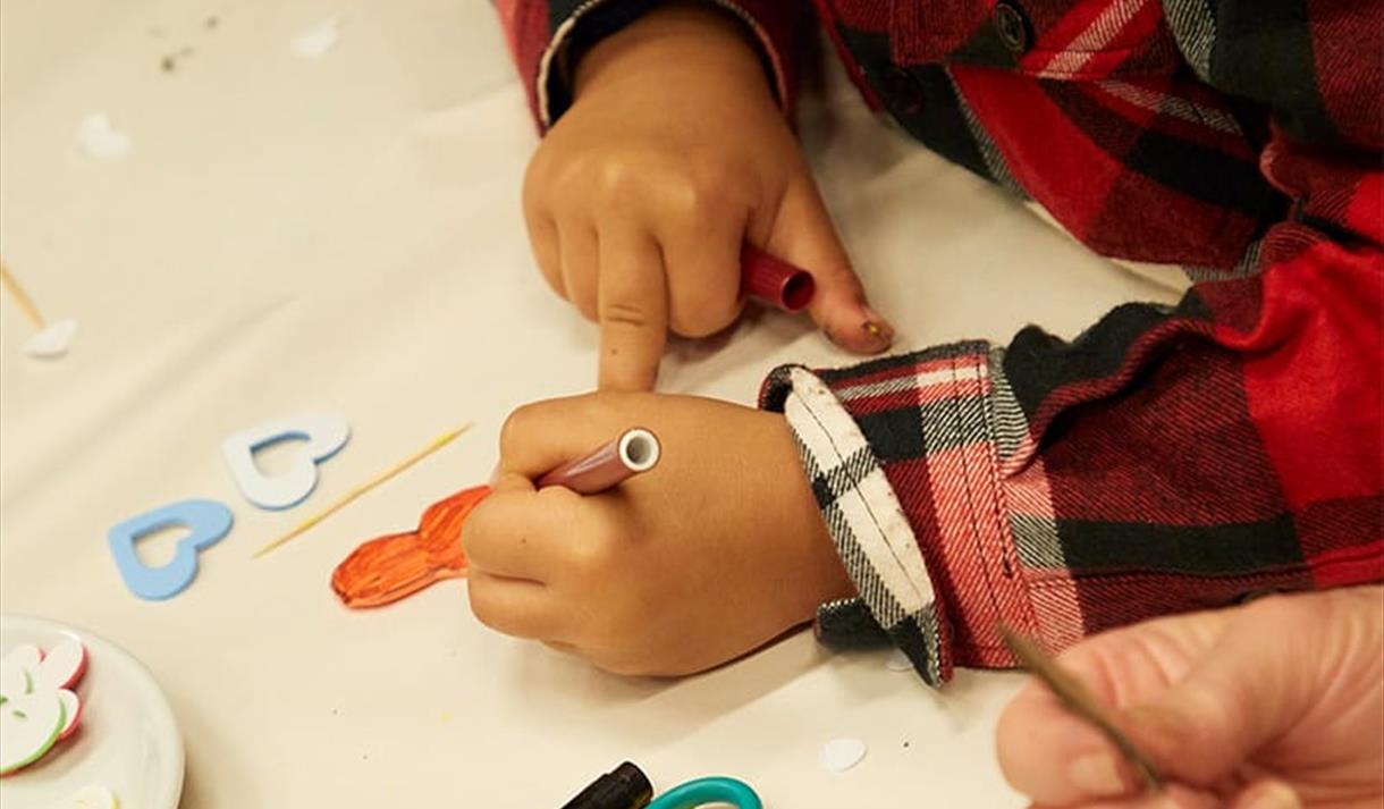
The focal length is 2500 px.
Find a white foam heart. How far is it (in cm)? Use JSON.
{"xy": [301, 465], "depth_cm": 60.1}
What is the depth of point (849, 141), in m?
0.663
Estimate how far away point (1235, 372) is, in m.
0.505
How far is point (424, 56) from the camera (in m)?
0.712
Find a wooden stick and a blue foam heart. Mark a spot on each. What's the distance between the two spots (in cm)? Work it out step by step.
Wooden stick: at (364, 489), depth ≈ 59.5 cm
Blue foam heart: at (184, 557), depth ≈ 58.6 cm
Gap in the image plane ≈ 4.4 cm
Depth gap = 59.5 - 58.6 = 0.9 cm
Distance = √(gap in the image plane² + depth gap²) = √(4.4² + 0.9²) = 4.5 cm
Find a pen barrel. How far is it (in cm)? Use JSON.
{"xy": [608, 464], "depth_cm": 50.8}
